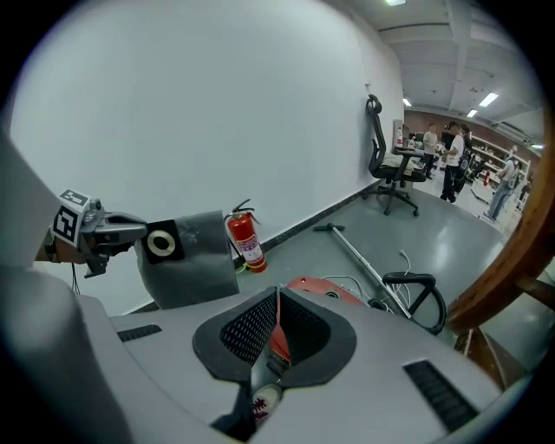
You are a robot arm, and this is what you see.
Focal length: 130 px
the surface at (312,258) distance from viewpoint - 87.2cm
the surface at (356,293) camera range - 61.4cm
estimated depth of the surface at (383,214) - 112.4cm
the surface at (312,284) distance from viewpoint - 29.1cm
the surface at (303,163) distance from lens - 84.7cm
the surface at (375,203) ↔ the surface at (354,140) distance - 75.1cm
